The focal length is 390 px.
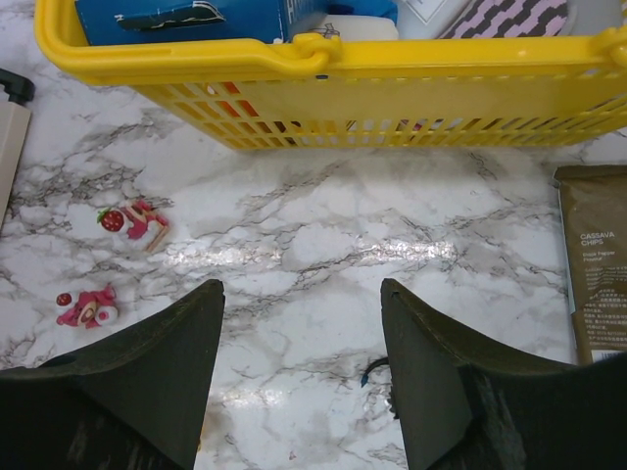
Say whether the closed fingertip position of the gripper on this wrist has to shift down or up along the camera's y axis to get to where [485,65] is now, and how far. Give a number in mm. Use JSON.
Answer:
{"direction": "up", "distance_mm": 106}

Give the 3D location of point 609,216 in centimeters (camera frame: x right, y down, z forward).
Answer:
(29.1, -2.0, 37.6)

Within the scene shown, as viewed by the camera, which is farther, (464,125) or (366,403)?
(366,403)

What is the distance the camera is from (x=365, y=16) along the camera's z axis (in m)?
0.343

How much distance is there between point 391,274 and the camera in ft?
1.362

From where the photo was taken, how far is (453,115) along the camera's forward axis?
30.5 cm

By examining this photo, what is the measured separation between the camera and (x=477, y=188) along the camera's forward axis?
1.372 ft

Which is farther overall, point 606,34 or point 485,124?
point 485,124

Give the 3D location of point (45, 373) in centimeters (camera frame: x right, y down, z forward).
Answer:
(-4.4, 2.2, 6.3)

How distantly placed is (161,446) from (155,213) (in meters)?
0.378

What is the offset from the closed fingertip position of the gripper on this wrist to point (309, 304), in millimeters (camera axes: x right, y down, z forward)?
(-2, 53, 268)

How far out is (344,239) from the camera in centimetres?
42.2

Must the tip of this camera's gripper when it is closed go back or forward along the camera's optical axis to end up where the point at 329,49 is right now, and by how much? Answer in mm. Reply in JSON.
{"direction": "forward", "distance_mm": 35}

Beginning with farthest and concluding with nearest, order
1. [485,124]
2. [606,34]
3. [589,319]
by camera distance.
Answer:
[589,319]
[485,124]
[606,34]

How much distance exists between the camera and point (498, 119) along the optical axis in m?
0.323

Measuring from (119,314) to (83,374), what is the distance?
1.361ft

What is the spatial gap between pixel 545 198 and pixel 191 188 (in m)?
0.391

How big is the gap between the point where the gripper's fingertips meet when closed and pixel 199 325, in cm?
4.5

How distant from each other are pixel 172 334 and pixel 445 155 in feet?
1.282

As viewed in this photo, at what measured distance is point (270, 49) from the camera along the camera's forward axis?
7.42 inches

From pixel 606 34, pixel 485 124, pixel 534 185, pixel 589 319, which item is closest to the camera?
pixel 606 34

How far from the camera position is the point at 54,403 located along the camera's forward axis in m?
0.053

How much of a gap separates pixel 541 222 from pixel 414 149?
0.157 m

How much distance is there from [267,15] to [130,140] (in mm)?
320

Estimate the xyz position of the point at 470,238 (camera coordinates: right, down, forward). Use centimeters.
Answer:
(16.7, 0.1, 41.4)

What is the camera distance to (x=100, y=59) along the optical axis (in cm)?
19.5
